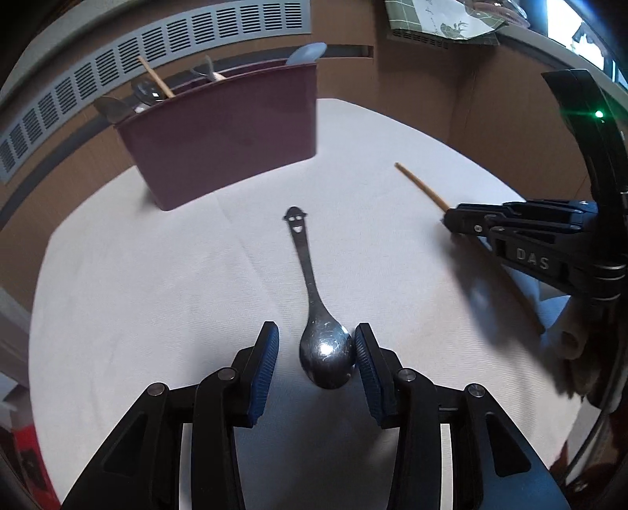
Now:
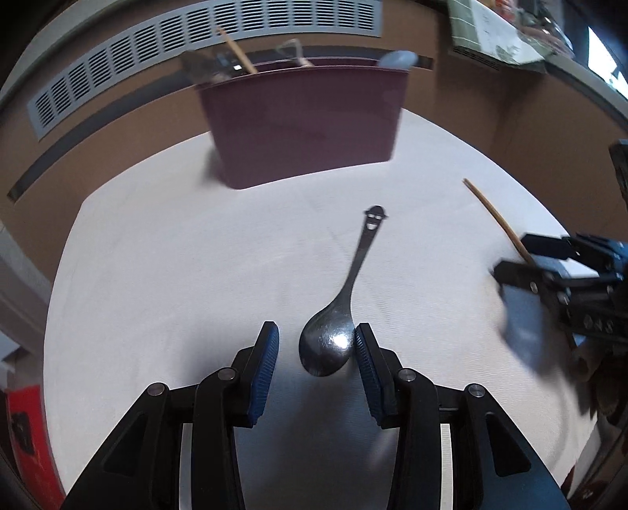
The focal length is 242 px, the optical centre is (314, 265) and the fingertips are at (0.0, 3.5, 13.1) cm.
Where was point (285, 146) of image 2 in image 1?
[204, 163]
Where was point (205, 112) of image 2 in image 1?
[126, 147]
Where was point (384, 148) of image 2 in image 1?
[306, 145]
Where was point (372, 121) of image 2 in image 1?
[288, 120]
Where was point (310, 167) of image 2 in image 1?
[233, 177]
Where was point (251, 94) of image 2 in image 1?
[167, 119]
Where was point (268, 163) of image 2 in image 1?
[193, 180]
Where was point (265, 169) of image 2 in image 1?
[191, 187]
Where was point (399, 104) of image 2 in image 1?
[313, 98]
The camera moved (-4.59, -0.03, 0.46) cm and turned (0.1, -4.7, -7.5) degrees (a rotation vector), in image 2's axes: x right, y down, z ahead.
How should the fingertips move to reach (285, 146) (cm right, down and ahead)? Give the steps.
Same point in image 1: (204, 163)
Lens distortion: too large to triangulate
Depth ≈ 18.9 cm
Right of the camera ≈ -2.5 cm
Down from the camera ≈ -10.2 cm
Offset = (right, down, depth) - fingertips = (-2.5, -10.2, 18.9) - (0.0, 3.5, 13.1) = (-2.5, -13.7, 5.8) cm
Between the fingers? no
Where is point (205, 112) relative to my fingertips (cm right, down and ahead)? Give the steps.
Same point in image 1: (126, 147)
Lens distortion: too large to triangulate
Depth ≈ 14.8 cm
Right of the camera ≈ -8.6 cm
Down from the camera ≈ -12.0 cm
Offset = (right, down, depth) - fingertips = (-8.6, -12.0, 14.8) - (0.0, 3.5, 13.1) = (-8.6, -15.5, 1.7) cm
Between the fingers? no
